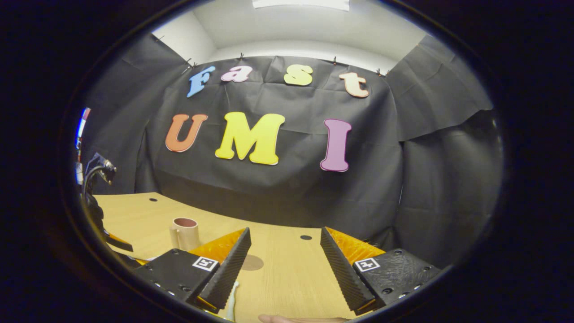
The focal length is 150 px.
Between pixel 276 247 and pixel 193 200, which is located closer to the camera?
pixel 276 247

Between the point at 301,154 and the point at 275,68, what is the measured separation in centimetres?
78.0

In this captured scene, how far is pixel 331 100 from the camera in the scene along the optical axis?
0.776 meters

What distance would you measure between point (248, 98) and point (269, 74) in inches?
11.48

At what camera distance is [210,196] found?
2.287 feet

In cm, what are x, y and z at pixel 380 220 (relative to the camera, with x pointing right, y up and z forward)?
(50.6, -34.8, 61.6)

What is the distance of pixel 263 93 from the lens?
816 millimetres

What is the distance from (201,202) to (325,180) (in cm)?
71.0

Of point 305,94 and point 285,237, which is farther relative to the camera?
point 305,94

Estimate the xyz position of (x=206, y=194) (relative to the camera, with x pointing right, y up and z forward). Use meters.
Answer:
(-0.458, -0.186, 0.696)

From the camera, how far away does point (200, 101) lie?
0.807m

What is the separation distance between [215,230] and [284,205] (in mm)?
369

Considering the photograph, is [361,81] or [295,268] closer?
[295,268]

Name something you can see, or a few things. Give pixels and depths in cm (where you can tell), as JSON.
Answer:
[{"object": "counter", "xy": [287, 273], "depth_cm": 30.0}, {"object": "coaster", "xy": [252, 262], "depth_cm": 33.4}, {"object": "pale strip", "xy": [232, 301]}]

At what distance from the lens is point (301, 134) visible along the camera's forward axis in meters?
0.743

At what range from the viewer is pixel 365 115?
70.5 centimetres

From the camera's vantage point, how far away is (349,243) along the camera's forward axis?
0.100m

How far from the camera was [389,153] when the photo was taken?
65.3 centimetres
